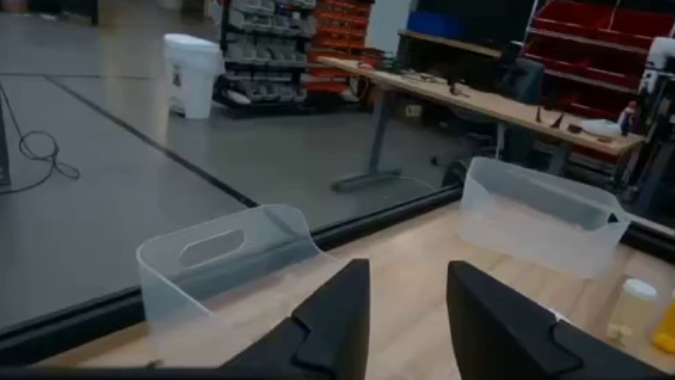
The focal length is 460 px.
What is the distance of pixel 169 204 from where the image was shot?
230.9cm

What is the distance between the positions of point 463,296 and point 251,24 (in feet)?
12.73

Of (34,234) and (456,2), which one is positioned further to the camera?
(456,2)

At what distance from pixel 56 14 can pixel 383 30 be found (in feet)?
10.71

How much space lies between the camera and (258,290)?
0.39 m

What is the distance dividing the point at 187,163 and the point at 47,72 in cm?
199.3

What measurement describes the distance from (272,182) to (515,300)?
2669mm

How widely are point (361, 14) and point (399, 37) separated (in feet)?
1.67

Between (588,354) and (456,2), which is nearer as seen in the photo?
(588,354)

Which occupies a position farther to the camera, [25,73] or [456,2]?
[456,2]

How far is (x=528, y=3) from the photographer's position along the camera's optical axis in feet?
12.18

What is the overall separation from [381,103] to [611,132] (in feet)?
4.37

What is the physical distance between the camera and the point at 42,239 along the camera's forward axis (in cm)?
185.8

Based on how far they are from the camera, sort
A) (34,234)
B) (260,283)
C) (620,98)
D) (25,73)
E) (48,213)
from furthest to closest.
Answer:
(25,73)
(620,98)
(48,213)
(34,234)
(260,283)

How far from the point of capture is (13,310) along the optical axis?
1477 mm

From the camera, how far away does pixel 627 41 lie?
3.20 meters

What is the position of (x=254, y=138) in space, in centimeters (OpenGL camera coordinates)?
(-60.2, 38.0, -342.5)

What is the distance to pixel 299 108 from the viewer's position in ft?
14.08

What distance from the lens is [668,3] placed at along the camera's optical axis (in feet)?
10.19

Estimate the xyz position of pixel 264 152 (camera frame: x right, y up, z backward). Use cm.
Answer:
(-49.5, 25.9, -319.4)

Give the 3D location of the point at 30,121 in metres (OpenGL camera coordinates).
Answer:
(-1.912, 0.427, -2.986)

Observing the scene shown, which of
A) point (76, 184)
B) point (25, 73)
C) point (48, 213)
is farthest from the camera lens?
point (25, 73)

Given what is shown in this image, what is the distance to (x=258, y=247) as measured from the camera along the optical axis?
0.36 m
